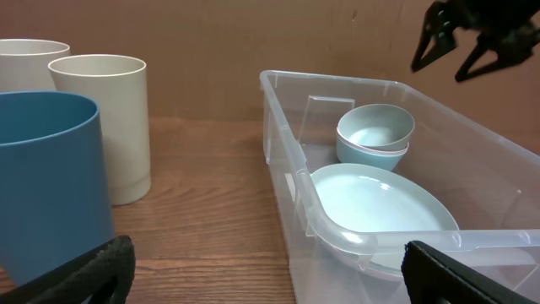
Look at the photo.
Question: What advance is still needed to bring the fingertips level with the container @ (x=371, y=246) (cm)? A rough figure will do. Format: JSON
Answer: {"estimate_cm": 5}

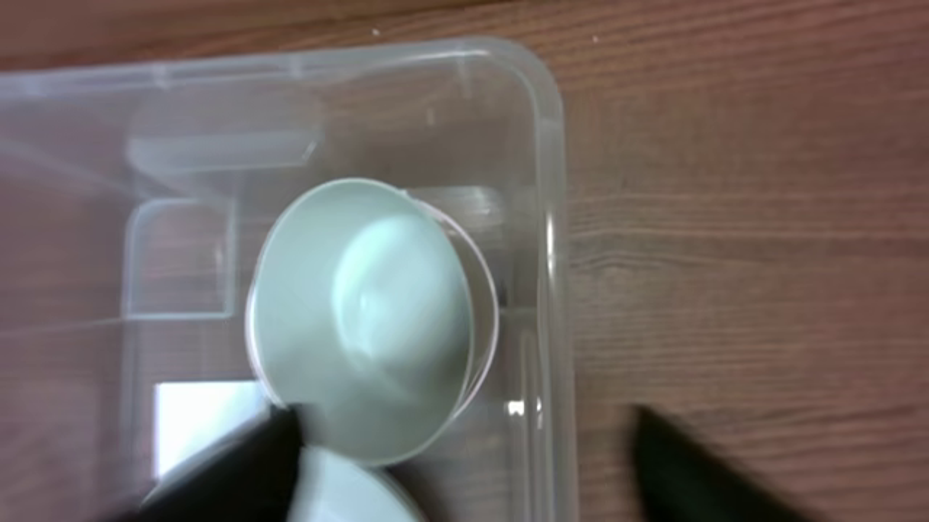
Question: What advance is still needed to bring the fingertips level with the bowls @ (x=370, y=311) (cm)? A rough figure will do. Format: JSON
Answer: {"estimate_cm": 15}

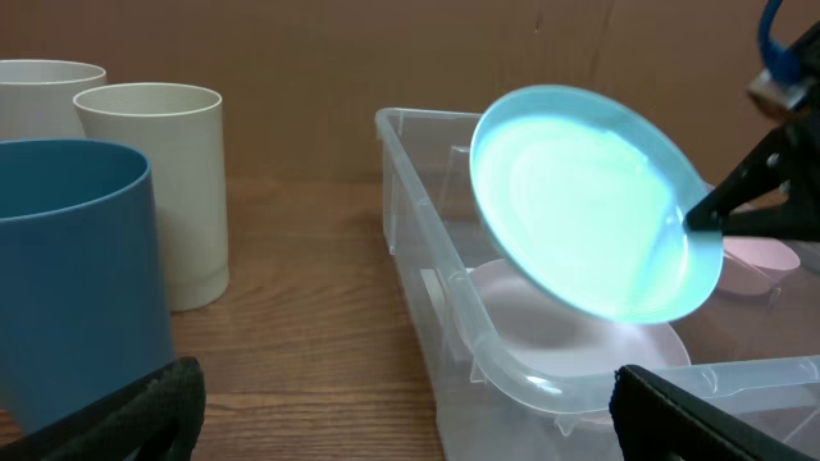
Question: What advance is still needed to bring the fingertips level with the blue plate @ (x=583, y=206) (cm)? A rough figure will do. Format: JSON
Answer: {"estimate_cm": 21}

